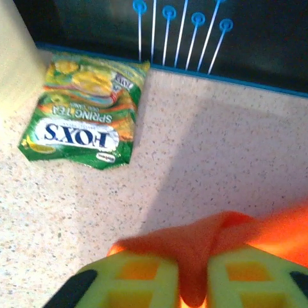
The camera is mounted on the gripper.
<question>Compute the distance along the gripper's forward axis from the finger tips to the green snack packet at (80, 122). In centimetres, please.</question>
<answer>22.1 centimetres</answer>
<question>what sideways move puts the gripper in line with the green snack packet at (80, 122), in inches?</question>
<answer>5.5 inches left</answer>
